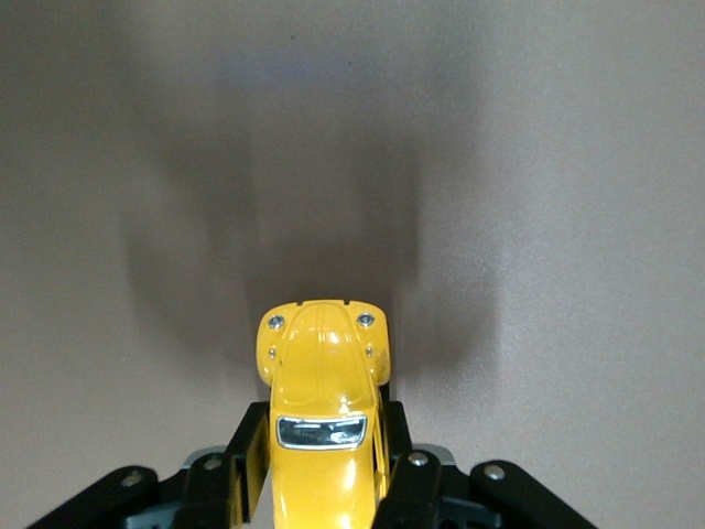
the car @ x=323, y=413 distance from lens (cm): 14
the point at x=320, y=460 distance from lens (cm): 13
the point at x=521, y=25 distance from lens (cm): 14
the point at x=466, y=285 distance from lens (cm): 15
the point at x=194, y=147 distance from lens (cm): 16
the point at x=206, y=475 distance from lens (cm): 11
